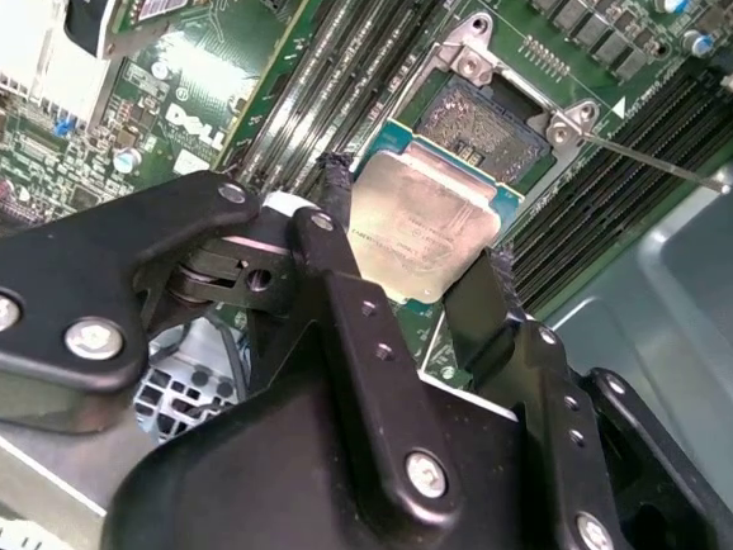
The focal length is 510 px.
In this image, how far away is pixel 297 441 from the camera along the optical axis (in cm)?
6.5

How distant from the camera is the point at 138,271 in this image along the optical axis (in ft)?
0.25

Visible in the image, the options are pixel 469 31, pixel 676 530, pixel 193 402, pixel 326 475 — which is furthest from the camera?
pixel 193 402

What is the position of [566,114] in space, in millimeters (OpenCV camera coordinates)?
(80, -64, 198)

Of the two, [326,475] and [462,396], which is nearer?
[326,475]

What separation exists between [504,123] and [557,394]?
0.448ft

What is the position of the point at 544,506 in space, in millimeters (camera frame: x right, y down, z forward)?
(25, 32, 70)

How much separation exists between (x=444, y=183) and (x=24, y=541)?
274 millimetres

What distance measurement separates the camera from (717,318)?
0.18m

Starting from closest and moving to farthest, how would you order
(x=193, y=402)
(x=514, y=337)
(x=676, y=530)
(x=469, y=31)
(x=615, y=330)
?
(x=676, y=530)
(x=514, y=337)
(x=469, y=31)
(x=615, y=330)
(x=193, y=402)

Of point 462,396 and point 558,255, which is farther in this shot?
point 558,255

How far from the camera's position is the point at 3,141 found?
219 millimetres

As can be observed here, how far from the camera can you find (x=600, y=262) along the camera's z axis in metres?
0.24

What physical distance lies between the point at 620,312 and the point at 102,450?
21.5 cm

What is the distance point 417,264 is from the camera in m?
0.15

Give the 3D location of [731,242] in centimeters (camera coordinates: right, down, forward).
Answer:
(14.1, -1.3, 19.2)

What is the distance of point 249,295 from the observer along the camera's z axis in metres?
0.11

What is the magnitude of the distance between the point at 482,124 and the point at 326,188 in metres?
0.10

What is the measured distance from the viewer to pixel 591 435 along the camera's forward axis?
0.290 feet

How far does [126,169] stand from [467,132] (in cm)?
14.9

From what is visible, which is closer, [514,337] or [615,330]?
[514,337]

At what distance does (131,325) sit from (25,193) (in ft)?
0.71

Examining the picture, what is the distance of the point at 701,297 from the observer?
19.1 centimetres
